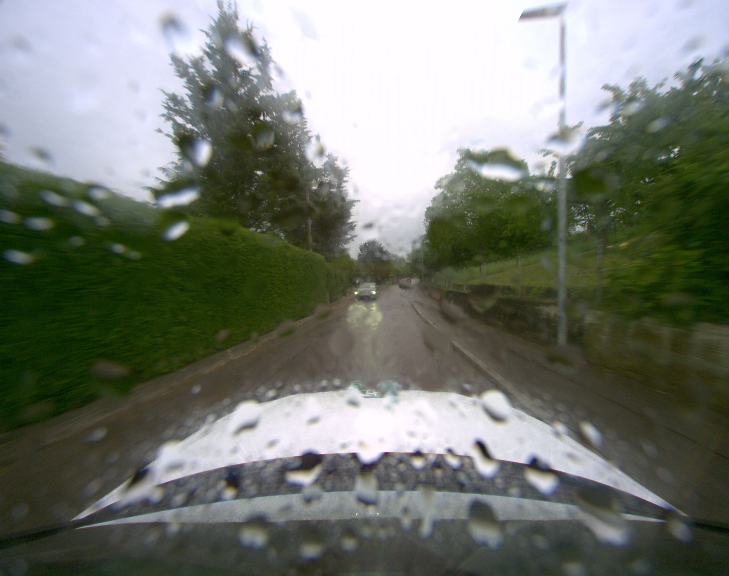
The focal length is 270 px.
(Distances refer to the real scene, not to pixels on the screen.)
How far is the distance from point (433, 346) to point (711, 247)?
188 inches

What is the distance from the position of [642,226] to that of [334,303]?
14033 mm

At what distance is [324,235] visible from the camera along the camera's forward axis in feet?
74.4

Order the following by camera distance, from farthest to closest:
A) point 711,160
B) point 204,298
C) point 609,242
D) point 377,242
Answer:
1. point 377,242
2. point 204,298
3. point 609,242
4. point 711,160

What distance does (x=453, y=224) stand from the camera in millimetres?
23341

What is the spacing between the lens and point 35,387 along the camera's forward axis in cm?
264

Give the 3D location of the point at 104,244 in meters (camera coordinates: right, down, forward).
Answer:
(-3.06, -0.48, 3.15)

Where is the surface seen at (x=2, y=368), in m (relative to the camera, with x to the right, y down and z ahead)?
(-3.40, 0.75, 2.52)

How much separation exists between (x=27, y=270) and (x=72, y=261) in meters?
0.33

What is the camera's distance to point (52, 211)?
2.69 metres

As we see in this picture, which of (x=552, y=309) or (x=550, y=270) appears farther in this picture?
(x=550, y=270)

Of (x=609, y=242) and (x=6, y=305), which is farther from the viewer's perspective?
(x=609, y=242)

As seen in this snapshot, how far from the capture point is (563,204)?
4.78 meters

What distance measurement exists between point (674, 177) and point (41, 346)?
24.4 feet

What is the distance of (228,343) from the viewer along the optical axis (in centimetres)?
553

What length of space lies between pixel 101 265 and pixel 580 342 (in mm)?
7101

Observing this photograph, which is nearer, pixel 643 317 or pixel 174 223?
pixel 643 317

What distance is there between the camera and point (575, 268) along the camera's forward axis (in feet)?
27.9

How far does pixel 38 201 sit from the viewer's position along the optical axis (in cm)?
259

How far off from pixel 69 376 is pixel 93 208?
1.80 m

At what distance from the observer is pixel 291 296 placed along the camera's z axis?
30.0ft

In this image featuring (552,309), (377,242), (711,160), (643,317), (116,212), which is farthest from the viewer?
(377,242)

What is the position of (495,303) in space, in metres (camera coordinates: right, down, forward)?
(3.84, 0.50, 8.30)
